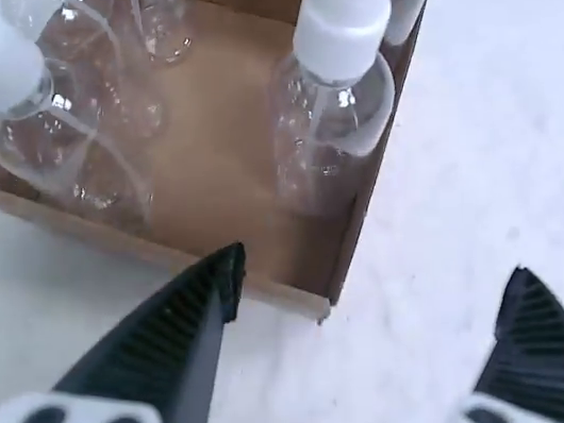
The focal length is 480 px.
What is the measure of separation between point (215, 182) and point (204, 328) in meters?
0.16

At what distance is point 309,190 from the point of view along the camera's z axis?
0.731 ft

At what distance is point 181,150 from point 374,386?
5.96 inches

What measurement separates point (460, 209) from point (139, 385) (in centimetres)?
19.6

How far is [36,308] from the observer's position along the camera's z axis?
0.24 meters

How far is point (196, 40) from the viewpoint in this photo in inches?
10.78

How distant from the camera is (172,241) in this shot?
24.4 cm

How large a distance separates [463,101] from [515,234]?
7.7 cm

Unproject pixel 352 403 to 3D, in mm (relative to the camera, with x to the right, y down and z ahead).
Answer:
(31, 85, 215)

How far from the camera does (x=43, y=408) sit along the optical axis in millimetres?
75

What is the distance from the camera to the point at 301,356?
0.22 metres

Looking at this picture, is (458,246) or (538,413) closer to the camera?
(538,413)

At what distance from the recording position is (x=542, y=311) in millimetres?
104

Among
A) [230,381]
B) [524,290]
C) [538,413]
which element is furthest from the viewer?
[230,381]

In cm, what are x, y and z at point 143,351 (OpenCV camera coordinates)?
(-2.6, 2.7, 9.3)

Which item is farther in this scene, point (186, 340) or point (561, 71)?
point (561, 71)

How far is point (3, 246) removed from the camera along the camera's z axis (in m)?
0.25

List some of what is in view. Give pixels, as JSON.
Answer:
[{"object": "bottles", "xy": [331, 122]}]
